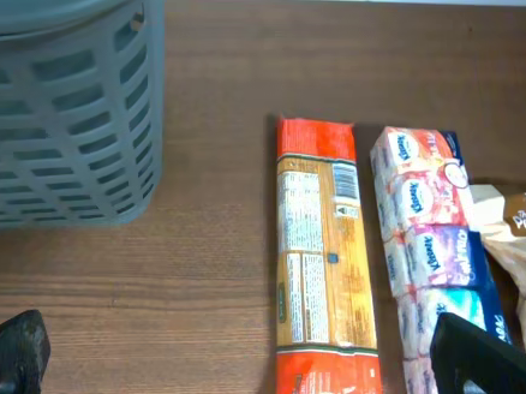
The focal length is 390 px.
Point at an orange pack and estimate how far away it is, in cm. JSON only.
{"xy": [328, 362], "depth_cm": 30.2}
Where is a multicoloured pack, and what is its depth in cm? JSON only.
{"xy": [440, 278], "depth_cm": 31.5}
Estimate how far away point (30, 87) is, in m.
0.16
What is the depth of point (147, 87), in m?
0.23
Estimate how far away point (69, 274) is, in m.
0.35
